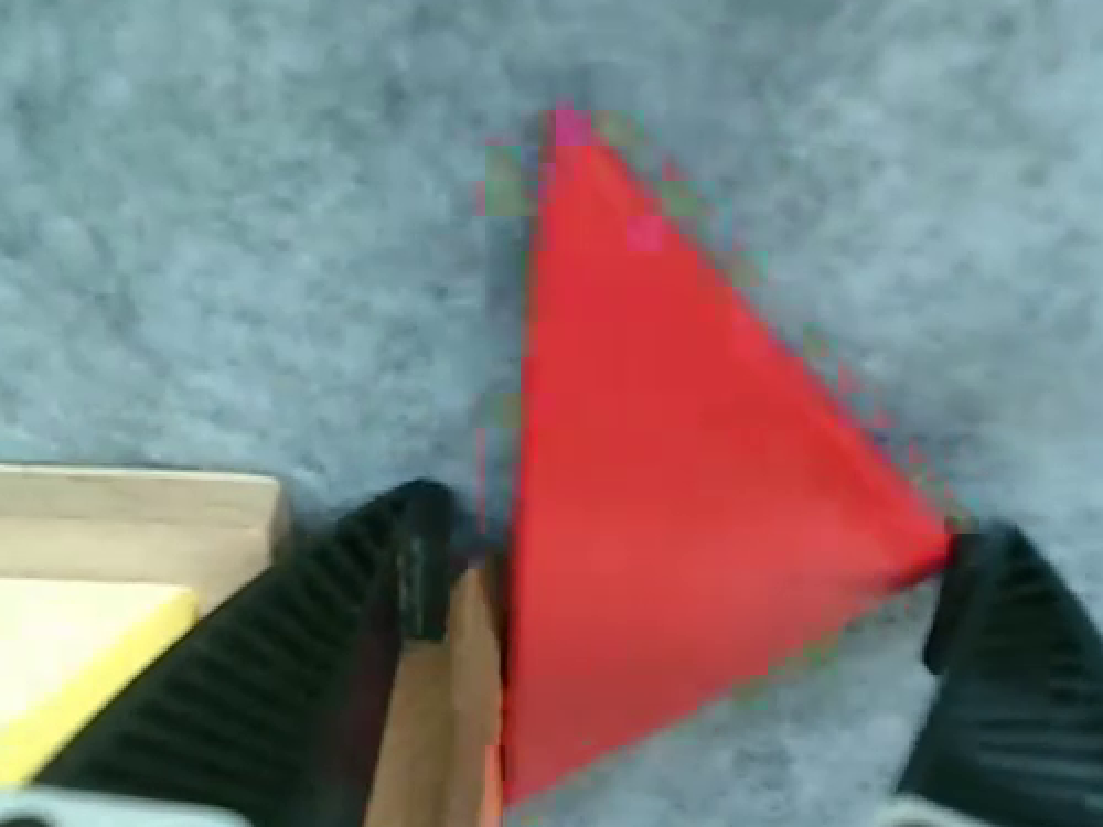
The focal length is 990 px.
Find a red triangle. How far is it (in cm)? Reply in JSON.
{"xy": [684, 433], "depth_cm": 10.0}
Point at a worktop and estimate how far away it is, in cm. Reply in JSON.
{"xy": [113, 58], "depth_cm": 8.5}
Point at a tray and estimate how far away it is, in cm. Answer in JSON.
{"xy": [25, 495], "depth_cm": 10.8}
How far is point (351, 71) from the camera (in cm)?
8.5
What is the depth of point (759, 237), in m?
0.093
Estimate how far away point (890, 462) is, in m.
0.106
